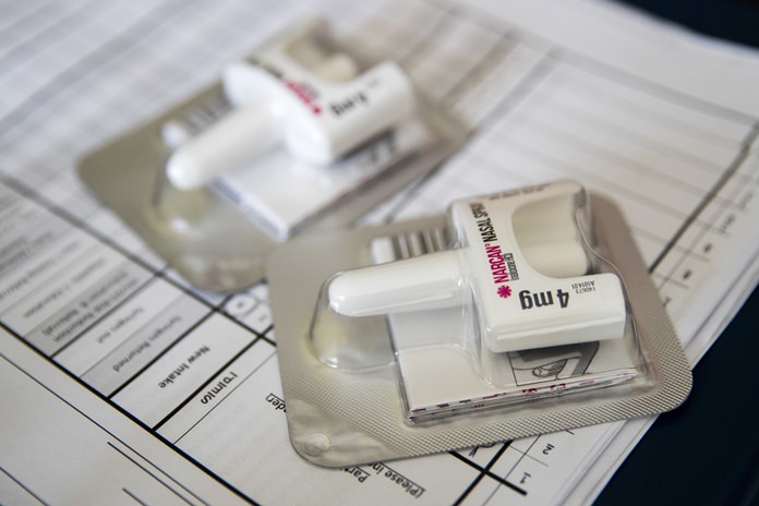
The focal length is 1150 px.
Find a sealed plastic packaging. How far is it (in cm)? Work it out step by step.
Pixel: (469, 328)
Edge pixels: (279, 351), (659, 305)
Apparent span = √((659 − 279)² + (351 − 305)²) = 383 px
Physical span ≈ 9.0 cm
Distance from the camera = focal length × physical span / apparent span = 1150 × 9.0 / 383 = 27.0 cm
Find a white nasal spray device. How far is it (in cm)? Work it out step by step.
Pixel: (503, 273)
Edge pixels: (333, 279), (614, 275)
Apparent span = √((614 − 333)² + (279 − 275)²) = 281 px
Physical span ≈ 6.6 cm
Distance from the camera = focal length × physical span / apparent span = 1150 × 6.6 / 281 = 27.0 cm
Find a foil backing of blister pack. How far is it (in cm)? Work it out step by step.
Pixel: (375, 381)
Edge pixels: (280, 361), (683, 358)
Apparent span = √((683 − 280)² + (361 − 358)²) = 403 px
Physical span ≈ 9.6 cm
Distance from the camera = focal length × physical span / apparent span = 1150 × 9.6 / 403 = 27.4 cm
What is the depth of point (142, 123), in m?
0.357
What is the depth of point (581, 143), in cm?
34.1
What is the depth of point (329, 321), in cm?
28.3
